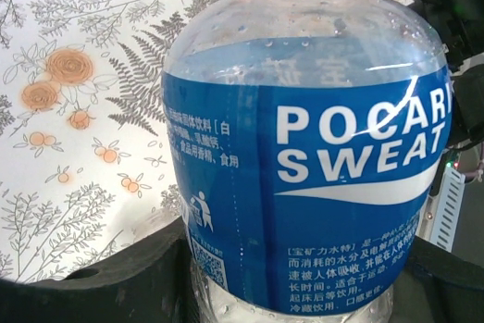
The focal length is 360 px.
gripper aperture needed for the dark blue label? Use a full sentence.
The width across the dark blue label works out to 53 millimeters.
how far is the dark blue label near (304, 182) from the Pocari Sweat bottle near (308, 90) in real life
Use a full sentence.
distance from the Pocari Sweat bottle near (308, 90) to the dark blue label near (304, 182) is roughly 16 millimeters
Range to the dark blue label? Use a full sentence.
Seen from the camera, the dark blue label lies at a depth of 64 millimeters.
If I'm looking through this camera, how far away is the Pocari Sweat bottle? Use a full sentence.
The depth at the Pocari Sweat bottle is 60 millimeters.
